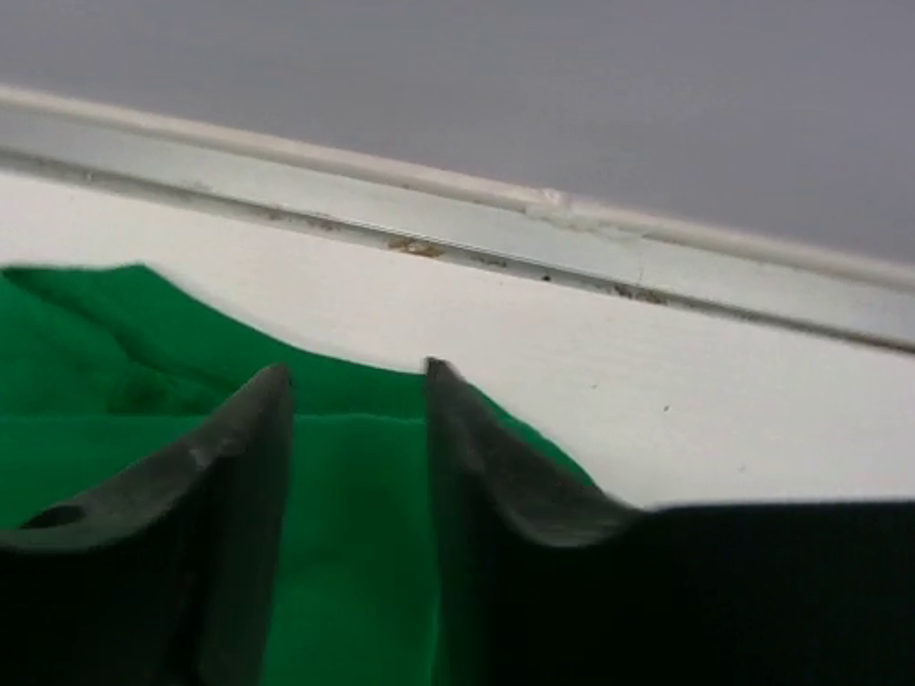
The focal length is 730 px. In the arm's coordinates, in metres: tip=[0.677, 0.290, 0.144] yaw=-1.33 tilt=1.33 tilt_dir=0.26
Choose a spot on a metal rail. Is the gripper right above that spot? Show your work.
Metal rail: pixel (343, 199)
Where the gripper would land: (378, 451)
Gap right in the image ~ -0.017 m
Gap up in the image ~ 0.113 m
Image right, in the arm's axes = (cos(yaw), sin(yaw)) = (cos(-1.33), sin(-1.33)) = (0.238, -0.971)
Image up, in the arm's axes = (-sin(yaw), cos(yaw)) = (0.971, 0.238)
Move = gap right * image right + gap up * image up = -0.017 * (0.238, -0.971) + 0.113 * (0.971, 0.238) = (0.106, 0.043) m
Target = tip + move = (0.677, 0.290) + (0.106, 0.043) = (0.783, 0.333) m
Length of the move = sqrt(0.106**2 + 0.043**2) = 0.114 m
Lined up (within 0.02 m)? 0.114 >= 0.02, so no
